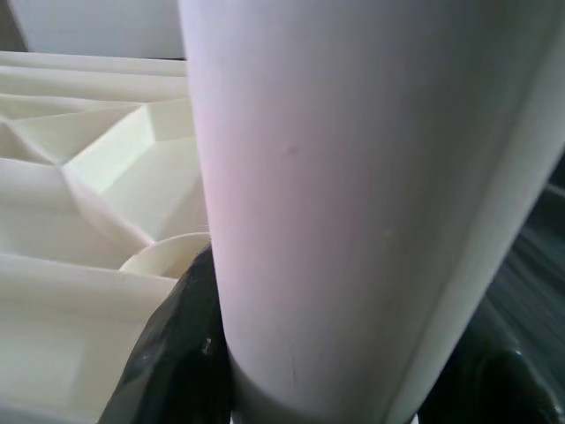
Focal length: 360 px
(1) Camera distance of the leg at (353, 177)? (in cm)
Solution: 4.5 cm.
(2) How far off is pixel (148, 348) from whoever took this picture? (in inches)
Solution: 2.2 in.
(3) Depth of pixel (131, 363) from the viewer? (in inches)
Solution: 2.2 in.
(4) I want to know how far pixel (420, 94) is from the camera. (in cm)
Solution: 4.0 cm.
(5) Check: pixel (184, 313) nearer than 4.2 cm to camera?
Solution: No.
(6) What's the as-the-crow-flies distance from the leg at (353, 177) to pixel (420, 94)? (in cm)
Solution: 1.2 cm.
